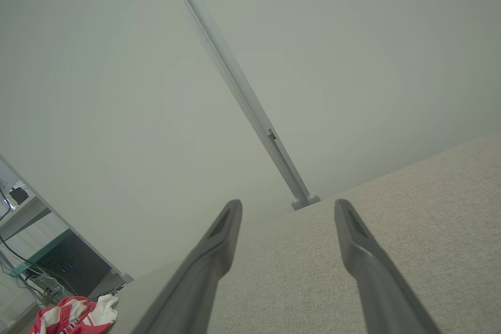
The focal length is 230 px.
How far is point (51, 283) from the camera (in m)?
1.684
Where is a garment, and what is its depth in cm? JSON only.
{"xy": [78, 317], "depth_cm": 48.7}
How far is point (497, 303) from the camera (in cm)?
17.9
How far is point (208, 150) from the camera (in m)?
0.771
